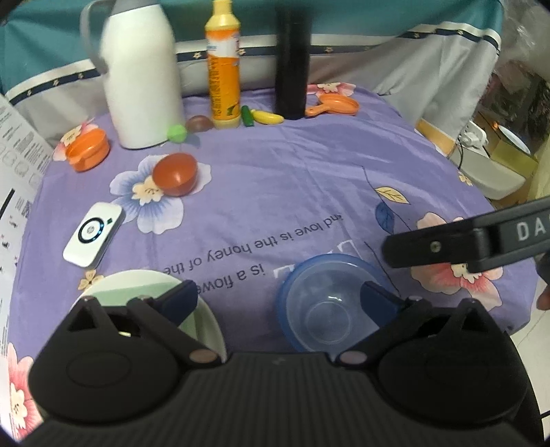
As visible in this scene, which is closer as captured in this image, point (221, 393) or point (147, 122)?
point (221, 393)

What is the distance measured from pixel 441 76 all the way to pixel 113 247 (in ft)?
2.68

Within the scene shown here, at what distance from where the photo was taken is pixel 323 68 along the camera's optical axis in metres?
0.51

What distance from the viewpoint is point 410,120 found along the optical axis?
61.0cm

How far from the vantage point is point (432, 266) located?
0.27 m

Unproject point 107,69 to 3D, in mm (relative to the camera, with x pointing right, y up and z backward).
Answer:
(-270, 240, -286)

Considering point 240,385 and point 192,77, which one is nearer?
point 240,385

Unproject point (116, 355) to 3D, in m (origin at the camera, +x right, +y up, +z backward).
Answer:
(-0.044, -0.037, -0.052)

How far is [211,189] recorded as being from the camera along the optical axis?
346mm

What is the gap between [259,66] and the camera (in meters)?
0.47

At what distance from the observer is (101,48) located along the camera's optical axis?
267 mm

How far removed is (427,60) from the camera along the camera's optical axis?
0.51m

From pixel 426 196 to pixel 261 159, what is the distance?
27.0 cm

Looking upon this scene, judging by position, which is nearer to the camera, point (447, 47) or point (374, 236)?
point (374, 236)

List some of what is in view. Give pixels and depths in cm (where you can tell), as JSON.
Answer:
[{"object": "small brown bowl", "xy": [175, 173], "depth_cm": 31.2}, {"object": "orange pan", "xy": [339, 104], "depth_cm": 54.1}, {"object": "blue bowl", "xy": [287, 292], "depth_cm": 20.8}, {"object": "clear plastic bowl", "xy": [327, 309]}, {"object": "orange cup", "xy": [87, 149]}, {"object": "black cylinder", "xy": [292, 58], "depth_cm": 39.4}]

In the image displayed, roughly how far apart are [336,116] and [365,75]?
208 mm

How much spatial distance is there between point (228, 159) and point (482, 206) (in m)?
0.46

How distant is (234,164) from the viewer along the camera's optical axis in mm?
382
